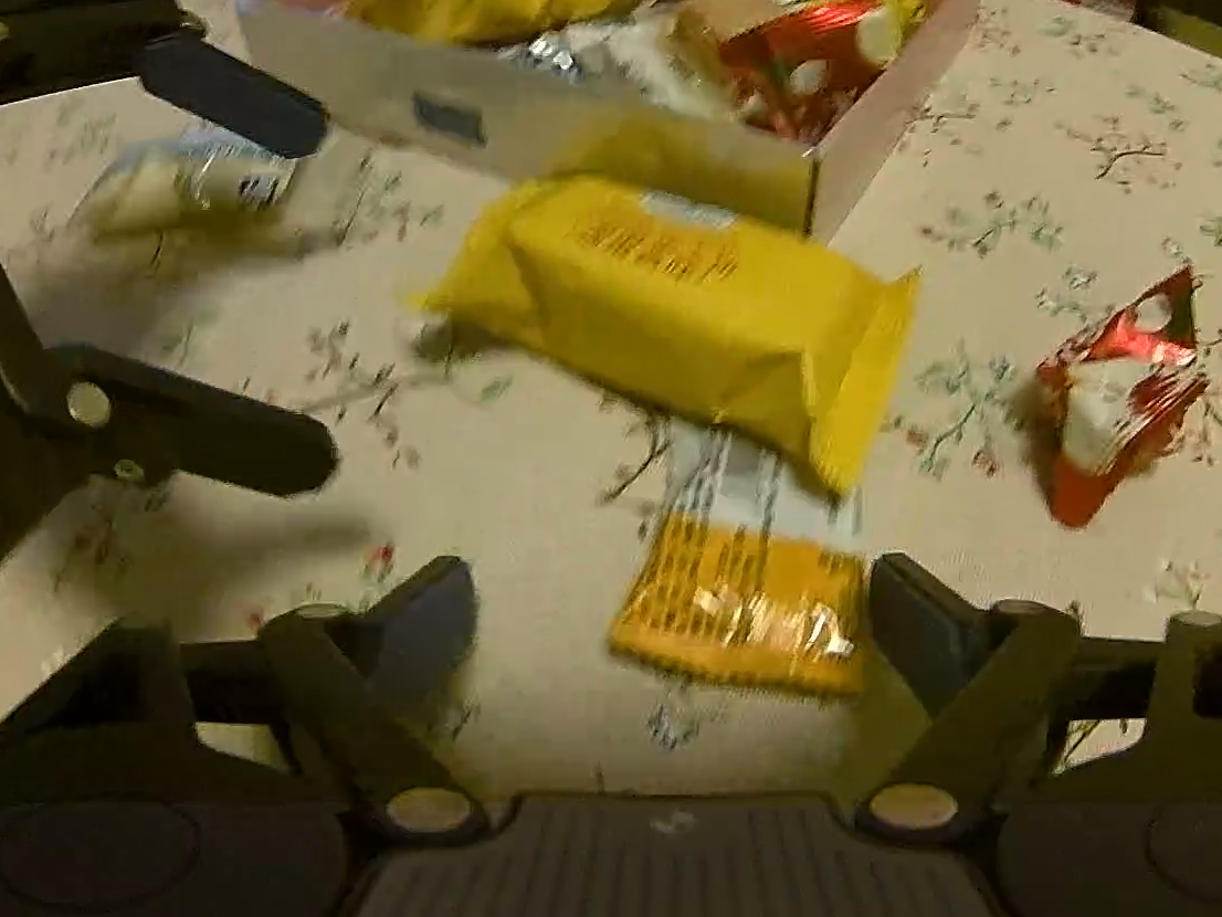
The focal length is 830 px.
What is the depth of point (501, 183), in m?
0.260
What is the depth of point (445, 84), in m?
0.243
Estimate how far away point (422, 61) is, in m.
0.240
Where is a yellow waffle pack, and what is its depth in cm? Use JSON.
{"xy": [715, 318], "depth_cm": 17.1}
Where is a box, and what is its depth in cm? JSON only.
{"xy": [506, 118], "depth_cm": 23.9}
